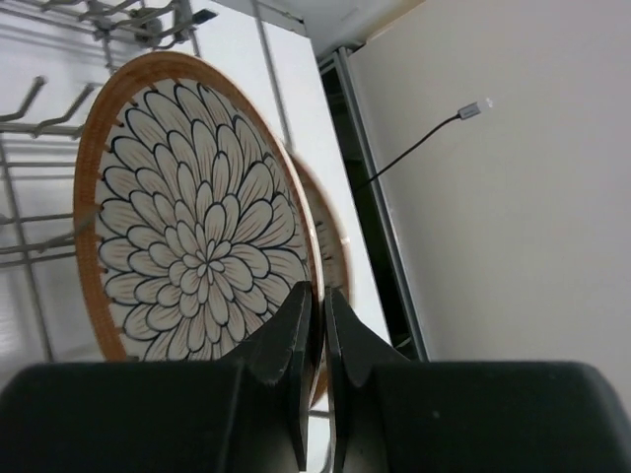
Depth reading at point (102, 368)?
34 mm.

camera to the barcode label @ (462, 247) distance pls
No barcode label in this image.

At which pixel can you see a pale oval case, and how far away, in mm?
Pale oval case not found.

